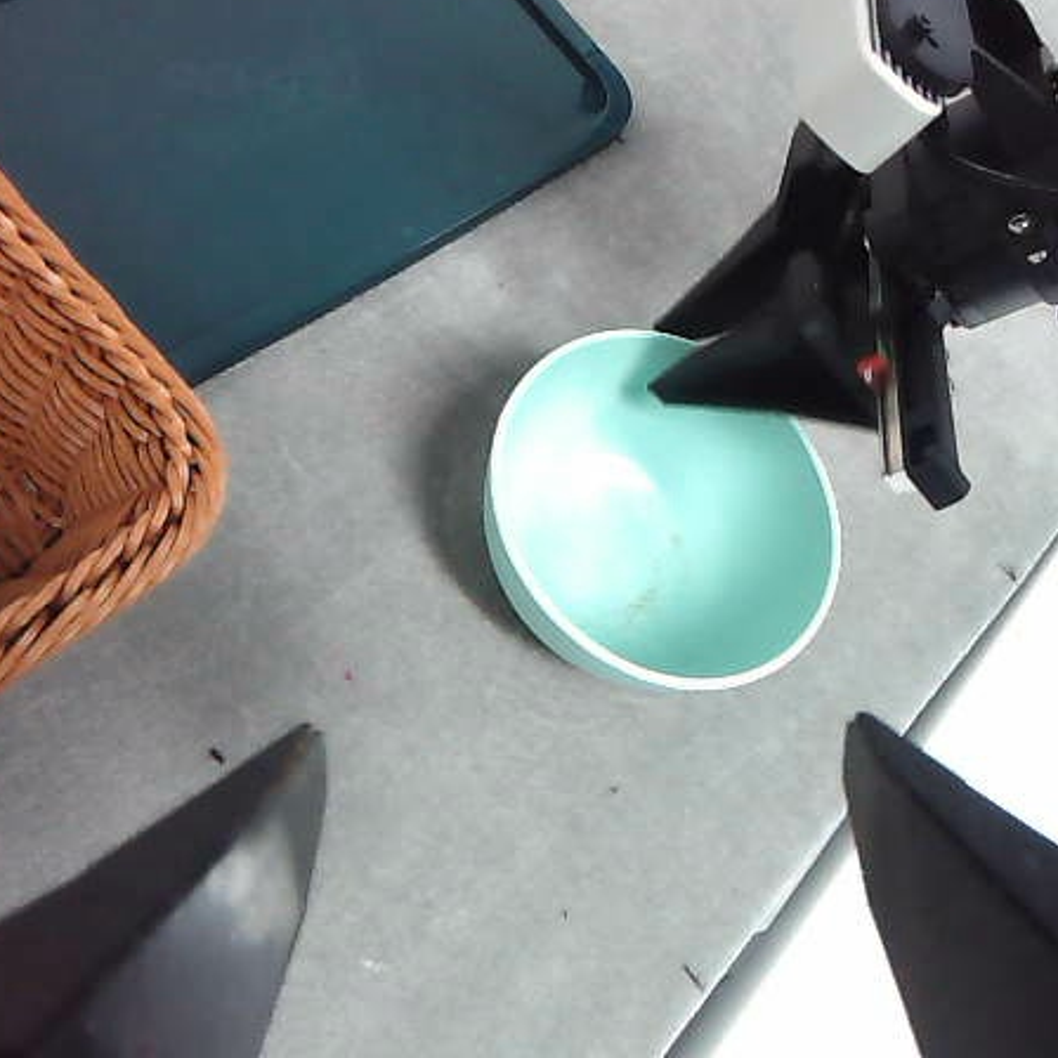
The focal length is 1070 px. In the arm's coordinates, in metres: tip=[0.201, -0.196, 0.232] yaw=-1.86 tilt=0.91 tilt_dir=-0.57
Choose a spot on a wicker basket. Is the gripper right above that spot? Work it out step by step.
Wicker basket: at (34, 461)
Where the gripper would land: (342, 951)
Offset right in the image ≈ -0.102 m
Offset up in the image ≈ 0.122 m
Image right, in the arm's axes = (cos(yaw), sin(yaw)) = (cos(-1.86), sin(-1.86)) = (-0.285, -0.958)
Image up, in the arm's axes = (-sin(yaw), cos(yaw)) = (0.958, -0.285)
Move = offset right × image right + offset up × image up = -0.102 × (-0.285, -0.958) + 0.122 × (0.958, -0.285) = (0.146, 0.063) m
New position = tip + move = (0.201, -0.196) + (0.146, 0.063) = (0.347, -0.133) m
Distance to move = √(0.146² + 0.063²) = 0.159 m
Lined up (within 0.02 m)? 0.159 ≥ 0.02, so no
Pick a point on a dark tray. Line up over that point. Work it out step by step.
Dark tray: at (253, 114)
Where the gripper would land: (342, 951)
Offset right in the image ≈ -0.065 m
Offset up in the image ≈ 0.277 m
Image right, in the arm's axes = (cos(yaw), sin(yaw)) = (cos(-1.86), sin(-1.86)) = (-0.285, -0.958)
Image up, in the arm's axes = (-sin(yaw), cos(yaw)) = (0.958, -0.285)
Move = offset right × image right + offset up × image up = -0.065 × (-0.285, -0.958) + 0.277 × (0.958, -0.285) = (0.284, -0.017) m
New position = tip + move = (0.201, -0.196) + (0.284, -0.017) = (0.485, -0.213) m
Distance to move = √(0.284² + (-0.017)²) = 0.285 m
Lined up before the move (within 0.02 m)? 0.285 ≥ 0.02, so no
